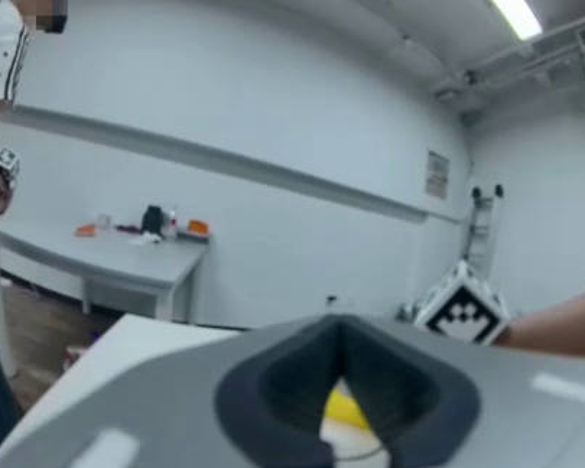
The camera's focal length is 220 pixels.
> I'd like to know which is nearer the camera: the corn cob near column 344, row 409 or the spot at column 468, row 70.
the corn cob near column 344, row 409
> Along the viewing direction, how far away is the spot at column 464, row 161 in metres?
2.31 m
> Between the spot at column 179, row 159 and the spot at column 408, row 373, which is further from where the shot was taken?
the spot at column 179, row 159
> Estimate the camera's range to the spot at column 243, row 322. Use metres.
1.86 m
